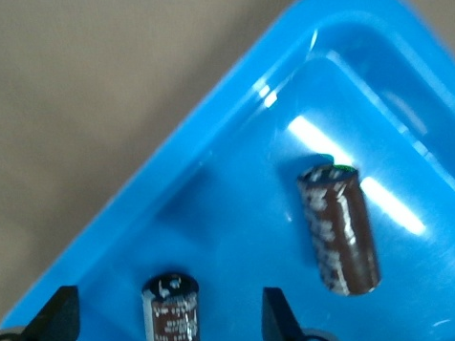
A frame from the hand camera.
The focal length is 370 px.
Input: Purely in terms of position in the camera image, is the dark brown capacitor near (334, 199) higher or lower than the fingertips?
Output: Higher
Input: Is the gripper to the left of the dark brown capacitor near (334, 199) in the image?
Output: Yes
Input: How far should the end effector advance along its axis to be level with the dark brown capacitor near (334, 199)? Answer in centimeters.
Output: 0.9
